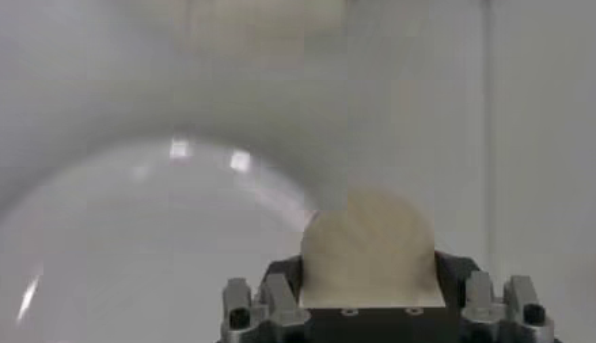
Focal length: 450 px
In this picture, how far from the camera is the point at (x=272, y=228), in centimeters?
44.0 centimeters.
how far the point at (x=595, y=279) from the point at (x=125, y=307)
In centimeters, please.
47.5 centimeters.
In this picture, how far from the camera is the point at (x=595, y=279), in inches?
17.9 inches.
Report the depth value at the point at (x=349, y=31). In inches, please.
19.1 inches.
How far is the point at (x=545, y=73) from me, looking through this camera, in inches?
19.3 inches.
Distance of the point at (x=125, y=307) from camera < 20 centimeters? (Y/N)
N.
